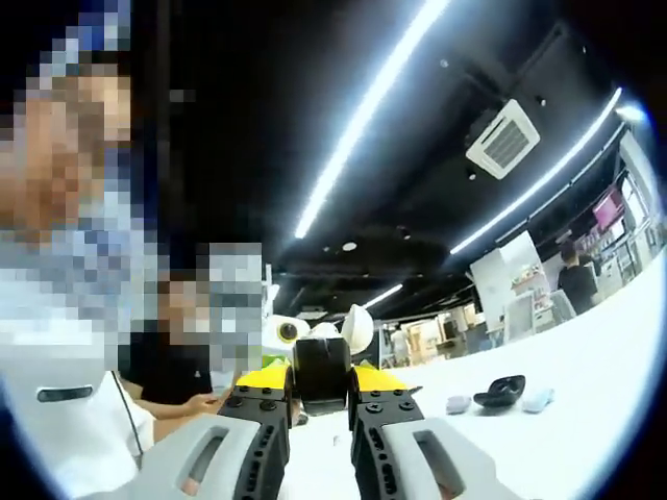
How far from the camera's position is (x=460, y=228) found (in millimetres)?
3362

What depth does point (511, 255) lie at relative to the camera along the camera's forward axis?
9.925ft

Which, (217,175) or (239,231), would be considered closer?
(217,175)

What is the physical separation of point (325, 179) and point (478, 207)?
2.569m

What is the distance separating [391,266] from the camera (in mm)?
4377

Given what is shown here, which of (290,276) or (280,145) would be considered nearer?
(280,145)

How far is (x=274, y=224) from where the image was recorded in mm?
3010

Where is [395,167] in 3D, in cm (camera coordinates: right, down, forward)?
(79.7, -108.8, 222.4)

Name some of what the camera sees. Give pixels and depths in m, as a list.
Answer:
- black earbud case [321,373]: 0.093 m

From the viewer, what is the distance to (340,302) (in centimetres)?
558.9

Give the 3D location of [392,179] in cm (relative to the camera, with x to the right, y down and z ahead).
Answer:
(80.3, -99.8, 239.7)

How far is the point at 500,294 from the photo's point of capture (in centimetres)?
375.7

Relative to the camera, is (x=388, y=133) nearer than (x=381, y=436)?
No

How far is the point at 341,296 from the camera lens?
533.2 cm

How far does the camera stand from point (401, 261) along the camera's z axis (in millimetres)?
4290

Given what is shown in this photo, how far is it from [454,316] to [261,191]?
531.1 cm

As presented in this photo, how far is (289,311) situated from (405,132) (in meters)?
4.864

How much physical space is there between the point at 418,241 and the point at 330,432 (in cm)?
374.9
